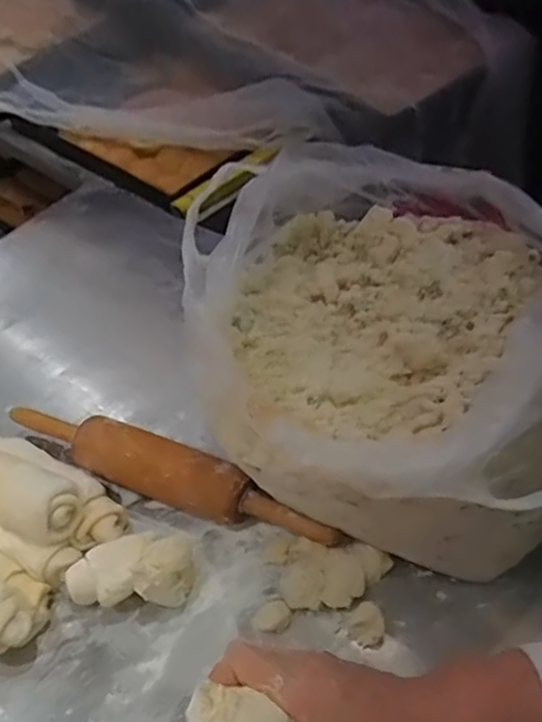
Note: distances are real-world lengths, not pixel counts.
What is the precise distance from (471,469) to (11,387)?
0.71 meters

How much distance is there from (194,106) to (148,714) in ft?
2.89

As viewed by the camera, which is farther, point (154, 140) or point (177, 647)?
point (154, 140)

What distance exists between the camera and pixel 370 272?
551 mm

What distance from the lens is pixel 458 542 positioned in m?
0.45

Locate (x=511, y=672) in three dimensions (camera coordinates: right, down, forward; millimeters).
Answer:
(137, 177, 319)

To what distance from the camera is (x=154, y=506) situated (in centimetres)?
57.1

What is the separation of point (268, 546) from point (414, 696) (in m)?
0.22

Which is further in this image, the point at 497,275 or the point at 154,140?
the point at 154,140

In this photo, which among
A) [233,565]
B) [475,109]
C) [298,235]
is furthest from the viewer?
[475,109]

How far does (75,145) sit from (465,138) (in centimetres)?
60.3

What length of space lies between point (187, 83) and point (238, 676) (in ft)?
3.58

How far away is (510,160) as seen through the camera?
997 millimetres

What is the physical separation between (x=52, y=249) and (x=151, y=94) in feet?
1.36

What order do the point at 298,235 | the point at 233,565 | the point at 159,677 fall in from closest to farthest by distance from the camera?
the point at 159,677 → the point at 233,565 → the point at 298,235

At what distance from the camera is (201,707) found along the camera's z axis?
0.29 m

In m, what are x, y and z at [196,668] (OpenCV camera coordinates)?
(-0.059, 0.242, 0.465)

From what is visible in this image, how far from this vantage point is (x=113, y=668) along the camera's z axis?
0.47m

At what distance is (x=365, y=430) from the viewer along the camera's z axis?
0.43 metres

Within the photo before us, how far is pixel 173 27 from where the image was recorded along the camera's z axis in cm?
122.8

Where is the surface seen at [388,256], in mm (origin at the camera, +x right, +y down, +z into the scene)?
(102, -87, 546)

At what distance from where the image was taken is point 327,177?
0.56m

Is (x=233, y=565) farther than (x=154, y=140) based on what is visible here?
No
